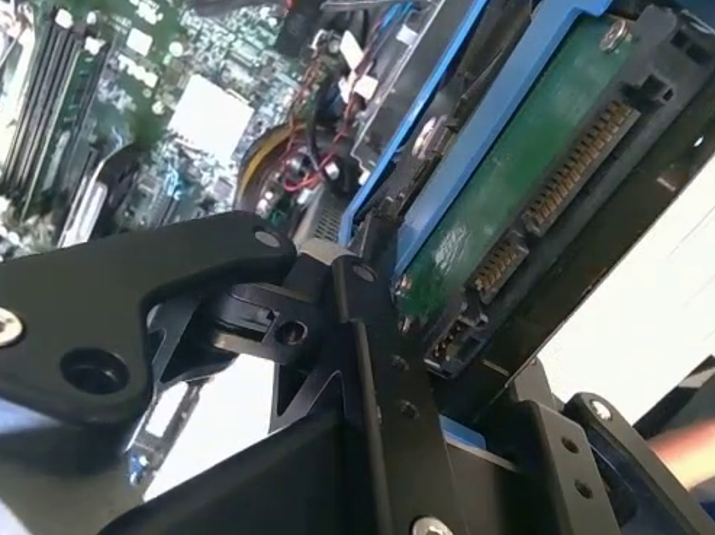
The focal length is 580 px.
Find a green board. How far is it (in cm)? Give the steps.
Pixel: (540, 132)
Edges: (411, 318), (598, 48)
Apparent span = sqrt((598 - 411)^2 + (318 - 48)^2) = 328 px
Real span ≈ 6.2 cm
Depth = focal length * real span / apparent span = 580 * 6.2 / 328 = 11.0 cm
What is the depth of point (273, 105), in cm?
39.4
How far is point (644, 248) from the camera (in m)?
0.464
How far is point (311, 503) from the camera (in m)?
0.071
